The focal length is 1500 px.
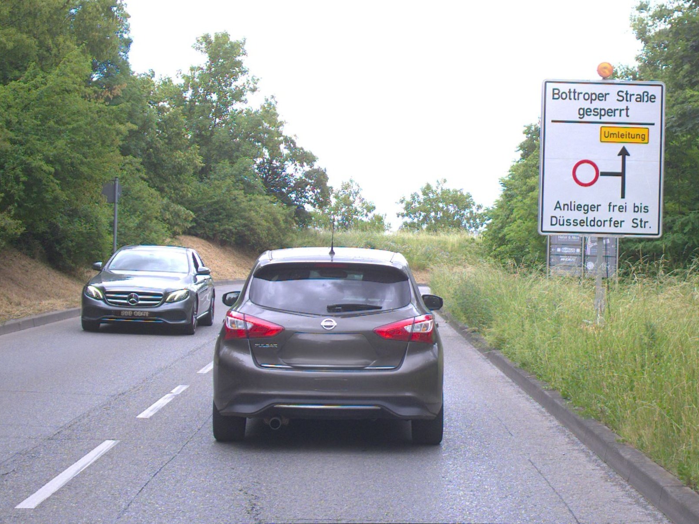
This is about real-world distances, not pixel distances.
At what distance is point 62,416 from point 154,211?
35.1m

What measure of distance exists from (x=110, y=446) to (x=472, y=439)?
116 inches

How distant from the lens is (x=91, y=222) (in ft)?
128

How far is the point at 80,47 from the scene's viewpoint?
33922mm

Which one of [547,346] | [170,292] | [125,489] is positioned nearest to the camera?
[125,489]

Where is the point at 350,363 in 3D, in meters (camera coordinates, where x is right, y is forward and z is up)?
(0.01, 10.79, -0.73)

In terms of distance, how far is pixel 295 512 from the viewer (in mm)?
8719

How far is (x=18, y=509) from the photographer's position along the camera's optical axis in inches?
346

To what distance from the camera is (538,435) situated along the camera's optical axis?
12578 millimetres

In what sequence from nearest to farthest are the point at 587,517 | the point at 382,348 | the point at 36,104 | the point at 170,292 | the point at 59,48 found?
the point at 587,517 → the point at 382,348 → the point at 170,292 → the point at 36,104 → the point at 59,48

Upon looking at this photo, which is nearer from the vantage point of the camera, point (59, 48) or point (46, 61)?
point (46, 61)

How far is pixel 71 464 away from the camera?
10.4m

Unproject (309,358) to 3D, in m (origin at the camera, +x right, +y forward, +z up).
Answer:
(-0.29, 10.80, -0.69)

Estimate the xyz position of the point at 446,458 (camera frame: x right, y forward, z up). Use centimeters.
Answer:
(72, 1116, -146)

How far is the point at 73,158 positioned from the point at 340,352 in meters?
21.4

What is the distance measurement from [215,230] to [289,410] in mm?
57887

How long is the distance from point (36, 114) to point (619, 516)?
24.9m

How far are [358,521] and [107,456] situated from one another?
304cm

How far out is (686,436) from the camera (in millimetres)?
9636

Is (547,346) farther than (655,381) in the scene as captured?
Yes

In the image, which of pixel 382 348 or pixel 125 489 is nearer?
pixel 125 489

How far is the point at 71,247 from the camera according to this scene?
39.2m

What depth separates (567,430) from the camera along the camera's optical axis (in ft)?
42.1
